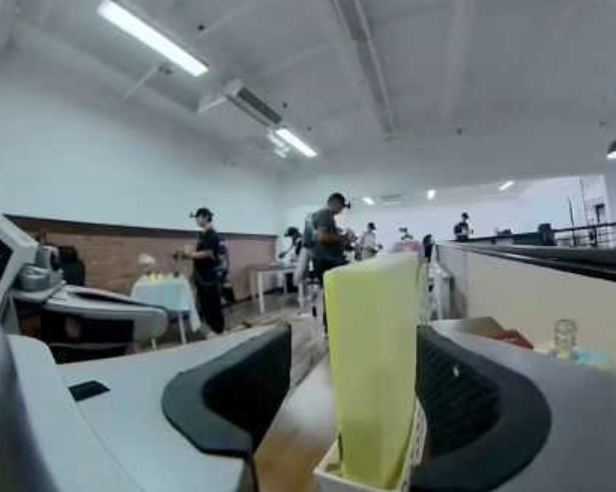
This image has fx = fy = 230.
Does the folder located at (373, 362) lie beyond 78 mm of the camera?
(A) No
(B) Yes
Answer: B
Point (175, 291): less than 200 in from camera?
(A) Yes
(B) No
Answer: A
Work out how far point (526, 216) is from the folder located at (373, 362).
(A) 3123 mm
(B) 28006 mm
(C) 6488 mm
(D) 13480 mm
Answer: C
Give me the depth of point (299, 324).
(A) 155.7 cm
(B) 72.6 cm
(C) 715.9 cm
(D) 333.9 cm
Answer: D
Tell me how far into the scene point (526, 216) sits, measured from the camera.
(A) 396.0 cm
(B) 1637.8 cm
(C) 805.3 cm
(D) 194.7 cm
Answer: A
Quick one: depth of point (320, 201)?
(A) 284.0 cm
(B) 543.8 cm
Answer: B
